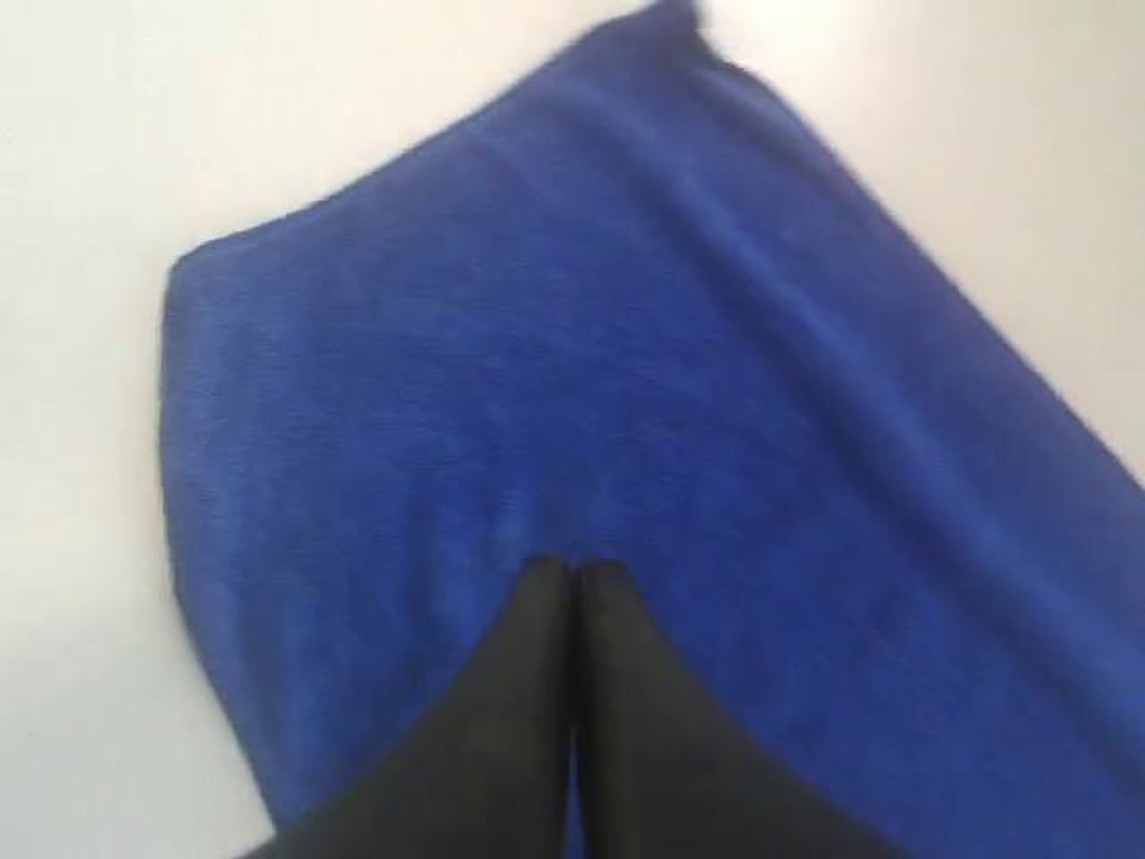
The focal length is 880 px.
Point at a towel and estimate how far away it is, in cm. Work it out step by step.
Position in the image: (627, 396)
Edge pixels: (163, 429), (1088, 429)
Size in the image = 1088 - 163 = 925 px
Actual size ≈ 30.5 cm
Distance from the camera = focal length × actual size / size in the image = 880 × 30.5 / 925 = 29.0 cm
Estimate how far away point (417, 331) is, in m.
0.322
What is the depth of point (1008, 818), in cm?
24.5
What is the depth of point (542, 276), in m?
0.325
